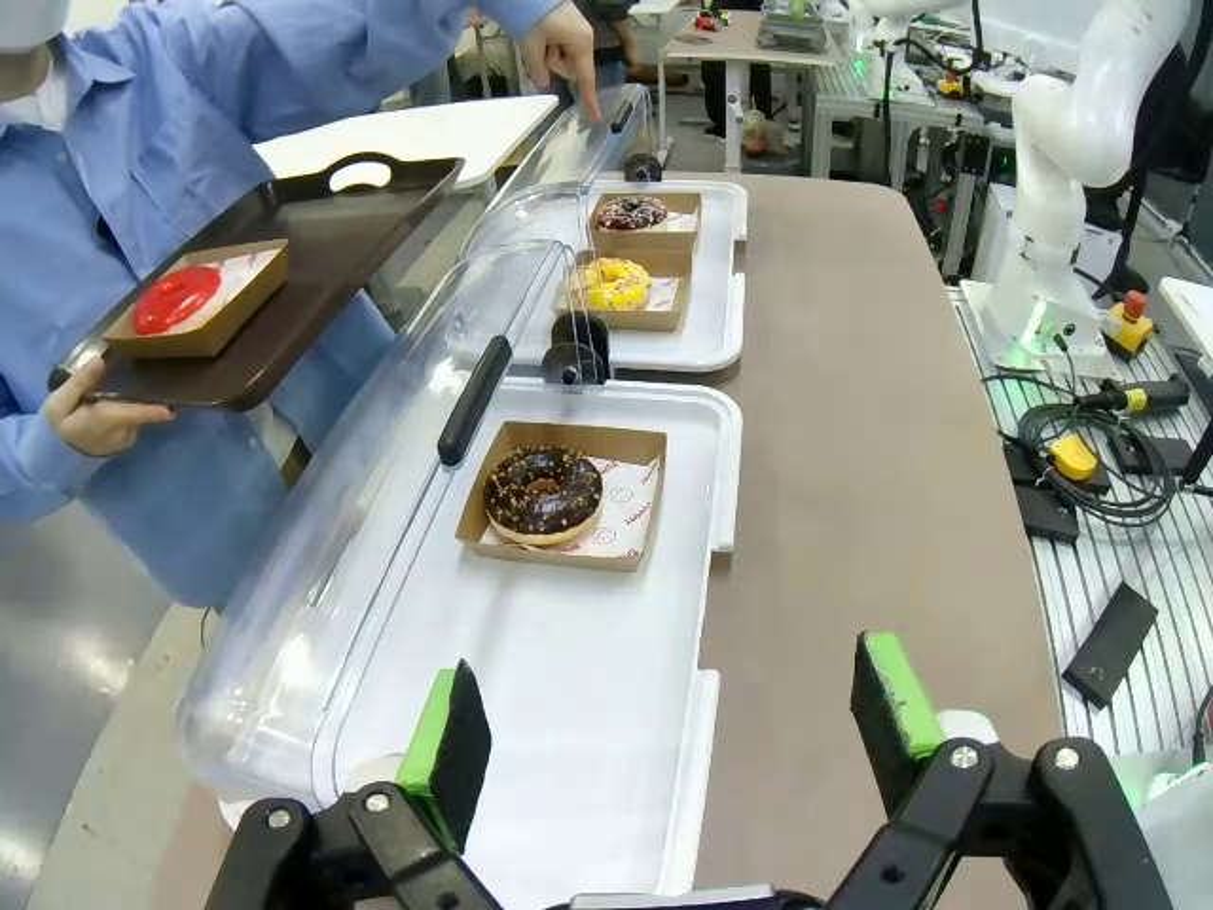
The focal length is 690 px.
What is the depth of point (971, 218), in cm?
252.4
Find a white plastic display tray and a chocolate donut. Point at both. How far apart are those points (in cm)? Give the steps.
White plastic display tray: pixel (582, 655), depth ≈ 45.4 cm
Chocolate donut: pixel (541, 491), depth ≈ 54.2 cm
Gap across the image ≈ 11.3 cm
Depth gap = 54.2 - 45.4 = 8.8 cm
Total distance = sqrt(gap across the image^2 + depth gap^2) = sqrt(11.3^2 + 8.8^2) = 14.3 cm
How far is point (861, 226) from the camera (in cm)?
96.4
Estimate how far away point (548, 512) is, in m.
0.525
